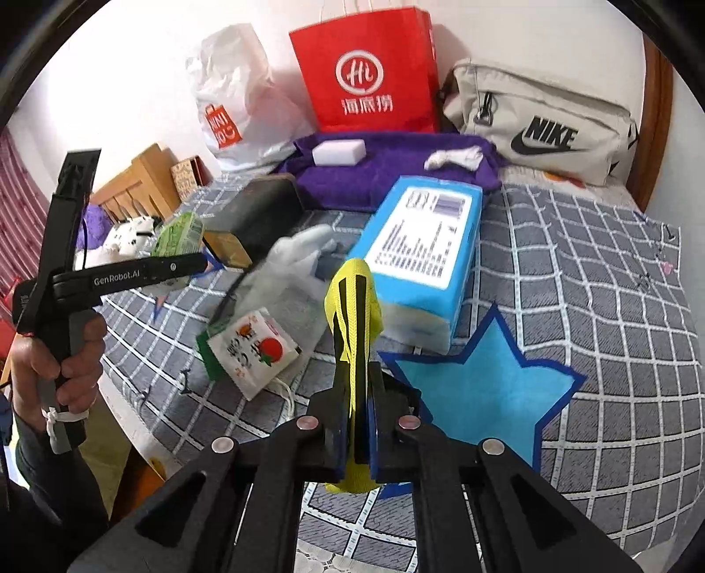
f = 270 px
Of the pair the grey Nike bag and the blue-and-white pack, the one farther out is the grey Nike bag.
Edge to edge, the blue-and-white pack spans 0.089 m.
